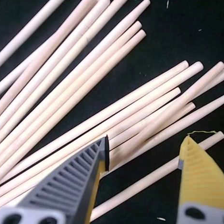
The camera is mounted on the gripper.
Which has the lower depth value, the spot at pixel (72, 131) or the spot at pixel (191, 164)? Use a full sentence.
Checking the spot at pixel (72, 131) against the spot at pixel (191, 164), the one with less depth is the spot at pixel (191, 164).
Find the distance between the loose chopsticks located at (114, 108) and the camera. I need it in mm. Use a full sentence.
The depth at the loose chopsticks located at (114, 108) is 135 millimeters.
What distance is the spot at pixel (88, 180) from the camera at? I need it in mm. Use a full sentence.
The distance from the camera to the spot at pixel (88, 180) comes out to 92 millimeters.
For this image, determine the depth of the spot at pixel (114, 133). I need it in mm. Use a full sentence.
Along the camera's viewing axis, the spot at pixel (114, 133) is 136 millimeters out.
